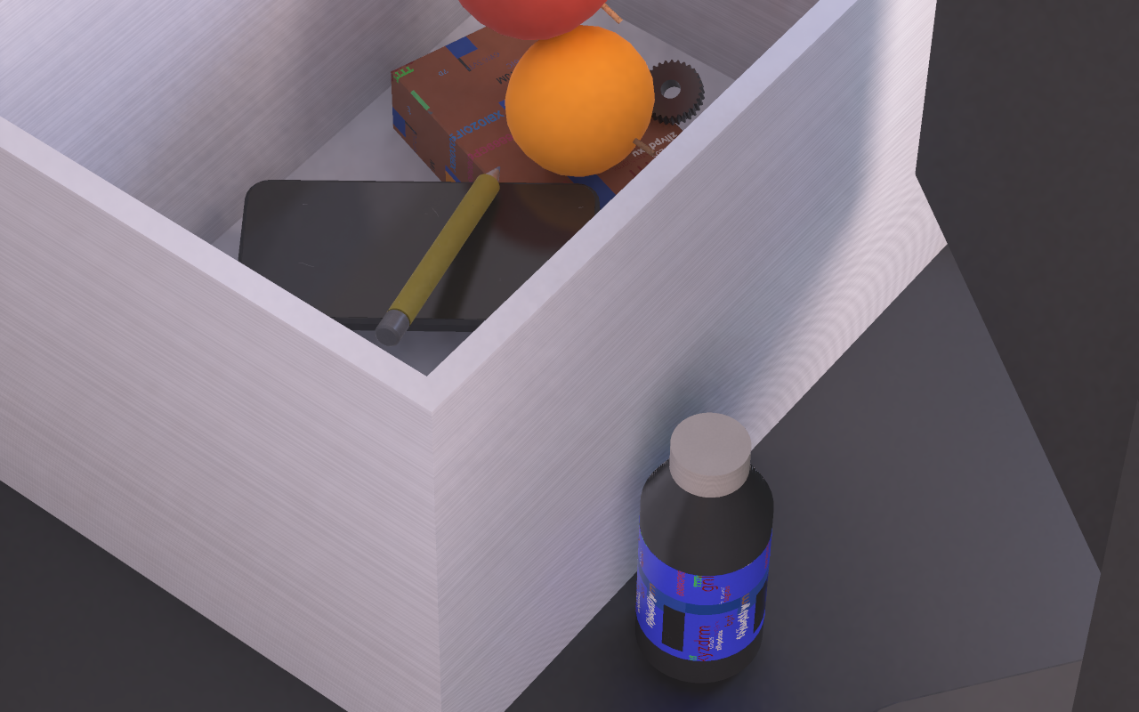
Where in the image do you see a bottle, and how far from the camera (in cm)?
[704,554], 129.9 cm

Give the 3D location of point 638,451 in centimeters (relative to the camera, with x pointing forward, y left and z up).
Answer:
(133.5, -2.6, -3.7)

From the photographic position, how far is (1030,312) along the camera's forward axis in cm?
126.6

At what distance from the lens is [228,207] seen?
59.08 inches

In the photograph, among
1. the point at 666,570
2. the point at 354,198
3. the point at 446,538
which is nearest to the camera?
the point at 446,538

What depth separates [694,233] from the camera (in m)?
1.276

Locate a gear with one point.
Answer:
(685,97)

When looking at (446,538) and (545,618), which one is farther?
(545,618)

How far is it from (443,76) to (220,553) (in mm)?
280

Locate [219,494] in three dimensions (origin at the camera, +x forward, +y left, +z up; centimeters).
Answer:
(130.5, 13.1, -5.2)

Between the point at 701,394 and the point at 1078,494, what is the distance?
0.172 metres

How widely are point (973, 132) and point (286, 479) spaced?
284mm

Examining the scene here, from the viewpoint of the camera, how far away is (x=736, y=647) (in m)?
1.350

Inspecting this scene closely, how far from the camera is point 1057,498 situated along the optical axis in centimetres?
142.3

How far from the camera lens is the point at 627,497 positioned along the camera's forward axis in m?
1.349

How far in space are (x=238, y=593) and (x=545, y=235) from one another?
213 millimetres

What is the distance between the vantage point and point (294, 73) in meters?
1.491

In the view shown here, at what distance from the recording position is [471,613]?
1.278 metres

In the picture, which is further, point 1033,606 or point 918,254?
point 918,254
